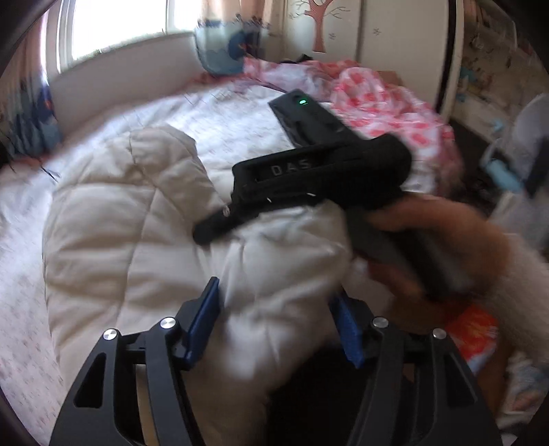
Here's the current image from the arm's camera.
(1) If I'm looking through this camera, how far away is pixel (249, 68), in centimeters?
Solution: 81.4 cm
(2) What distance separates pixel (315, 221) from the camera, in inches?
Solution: 4.2 in
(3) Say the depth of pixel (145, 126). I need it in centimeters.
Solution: 63.6 cm
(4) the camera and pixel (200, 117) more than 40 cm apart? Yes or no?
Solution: yes
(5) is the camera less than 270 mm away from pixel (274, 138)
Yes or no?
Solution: no
